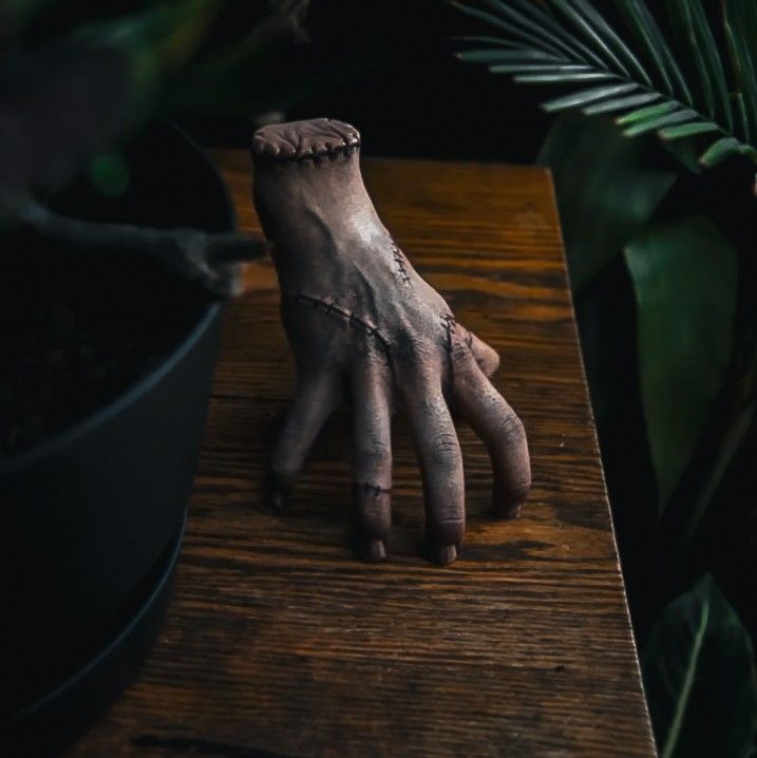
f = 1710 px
The broad green leaf at pixel [680, 335] from the severed hand figurine at pixel [373, 343], distance?
Answer: Approximately 14.0 inches.
I need the length of the severed hand figurine.
Answer: Approximately 7.4 inches.
Could you check which is nearer to the camera, the broad green leaf at pixel [680, 335] or the palm leaf at pixel [586, 97]?
Answer: The palm leaf.
